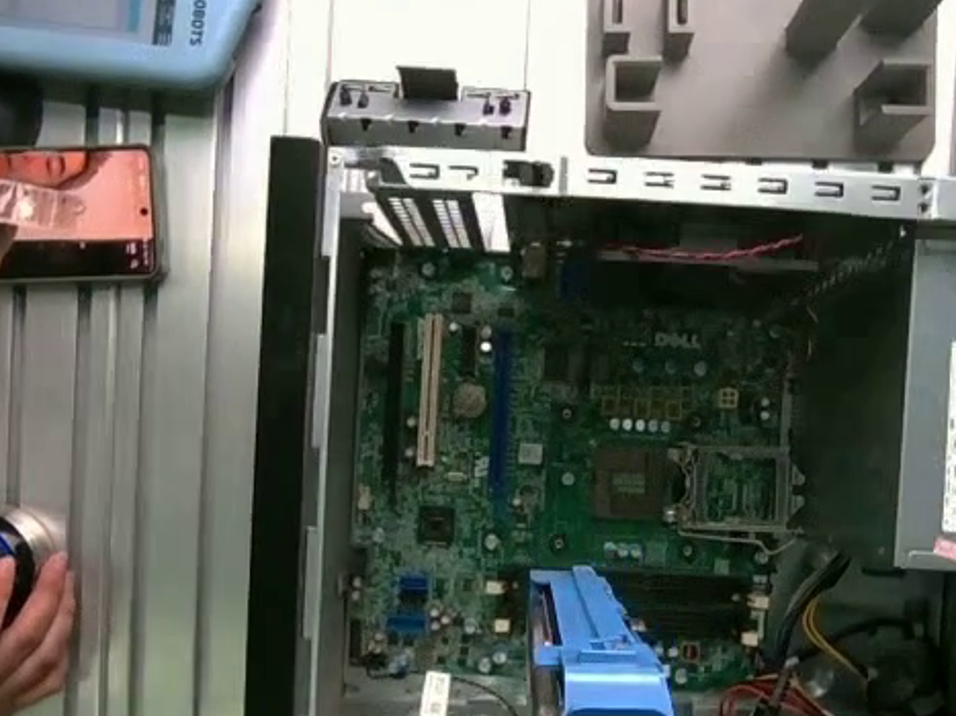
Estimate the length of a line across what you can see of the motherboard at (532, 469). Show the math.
True size: about 24.6 cm
Endpoints: (359, 461), (797, 482)
Size in the image = sqrt((797 - 359)^2 + (482 - 461)^2) = 439 px
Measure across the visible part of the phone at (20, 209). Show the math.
True size: about 7.5 cm
Endpoints: (19, 149), (23, 280)
Size in the image = sqrt((23 - 19)^2 + (280 - 149)^2) = 131 px
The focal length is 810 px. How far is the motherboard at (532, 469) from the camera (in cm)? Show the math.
Depth = focal length * true size / size in the image = 810 * 24.6 / 439 = 45.4 cm
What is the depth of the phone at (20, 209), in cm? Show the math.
Depth = focal length * true size / size in the image = 810 * 7.5 / 131 = 46.4 cm
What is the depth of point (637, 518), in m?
0.47
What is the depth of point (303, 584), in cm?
31.9
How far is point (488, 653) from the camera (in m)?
0.47
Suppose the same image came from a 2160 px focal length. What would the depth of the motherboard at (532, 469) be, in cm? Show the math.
Depth = focal length * true size / size in the image = 2160 * 24.6 / 439 = 121.0 cm
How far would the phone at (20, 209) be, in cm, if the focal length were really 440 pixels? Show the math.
Depth = focal length * true size / size in the image = 440 * 7.5 / 131 = 25.2 cm
